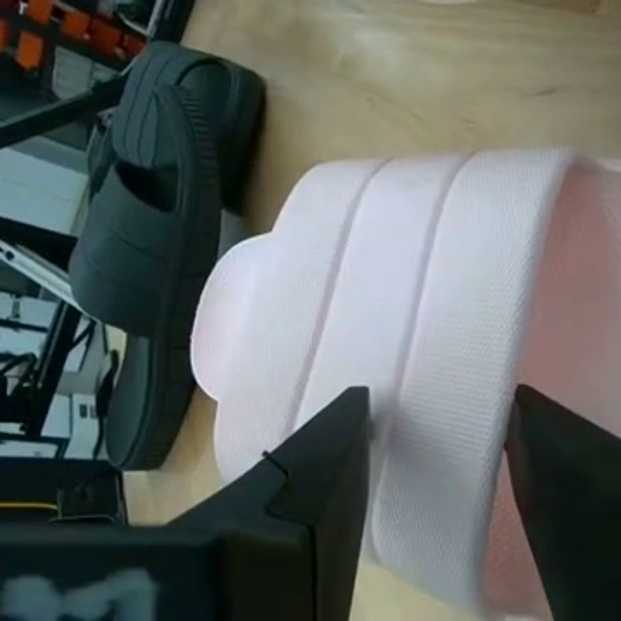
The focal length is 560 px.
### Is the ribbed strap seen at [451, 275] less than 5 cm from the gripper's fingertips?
Yes.

